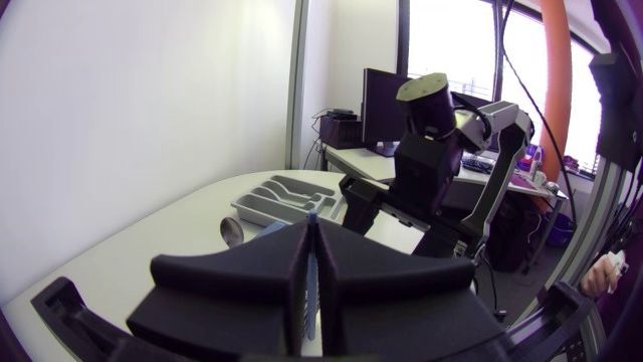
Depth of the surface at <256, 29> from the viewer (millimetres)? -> around 988 millimetres
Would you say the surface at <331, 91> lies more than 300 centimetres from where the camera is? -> no
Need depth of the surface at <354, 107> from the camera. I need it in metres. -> around 2.229 metres
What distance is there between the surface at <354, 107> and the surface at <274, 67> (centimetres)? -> around 119.2 centimetres
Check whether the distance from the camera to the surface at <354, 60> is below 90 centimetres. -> no
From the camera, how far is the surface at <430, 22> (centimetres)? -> around 188.1 centimetres
